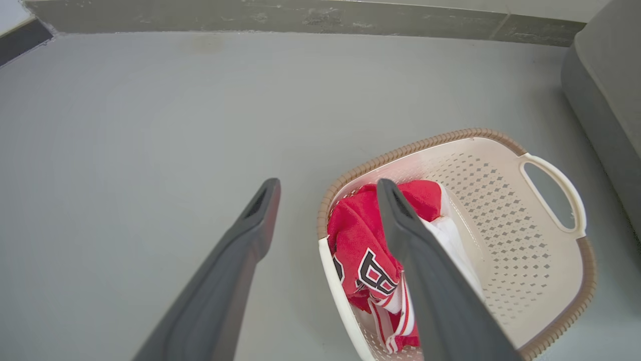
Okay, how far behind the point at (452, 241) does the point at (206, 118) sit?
About 0.092 m

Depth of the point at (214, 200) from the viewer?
About 0.391 m

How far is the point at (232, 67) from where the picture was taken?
About 0.494 m

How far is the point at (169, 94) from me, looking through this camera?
About 0.459 m

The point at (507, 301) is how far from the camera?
About 0.308 m

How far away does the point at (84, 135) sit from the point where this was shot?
About 0.413 m

